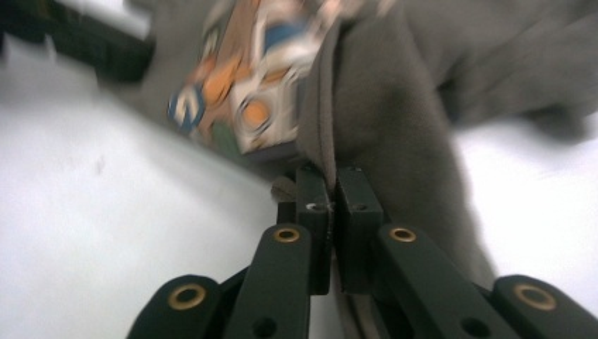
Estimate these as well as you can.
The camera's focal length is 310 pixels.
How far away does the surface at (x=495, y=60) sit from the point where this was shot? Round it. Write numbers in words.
seventeen centimetres
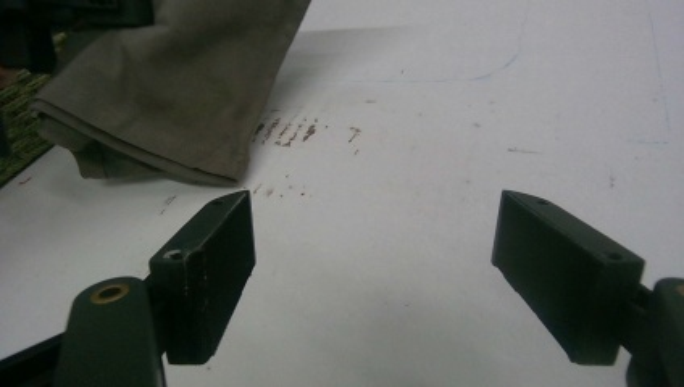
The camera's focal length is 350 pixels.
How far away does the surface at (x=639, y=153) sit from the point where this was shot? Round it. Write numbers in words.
sixteen centimetres
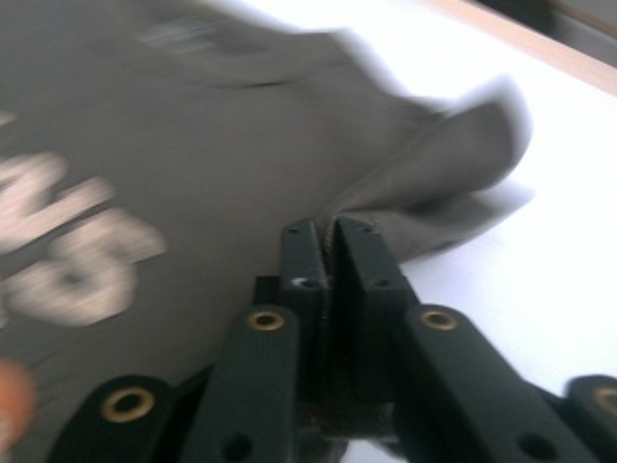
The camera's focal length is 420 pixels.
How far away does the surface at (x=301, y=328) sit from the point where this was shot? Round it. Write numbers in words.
eight centimetres
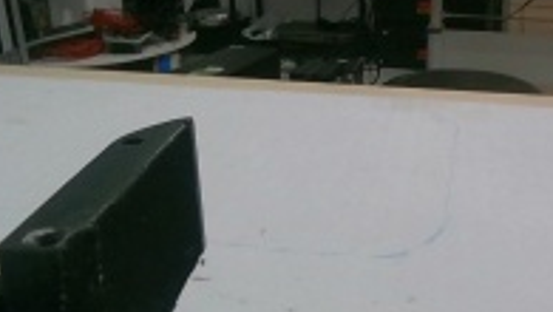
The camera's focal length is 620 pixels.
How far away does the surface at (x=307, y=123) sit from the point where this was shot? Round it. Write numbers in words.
thirty-nine centimetres
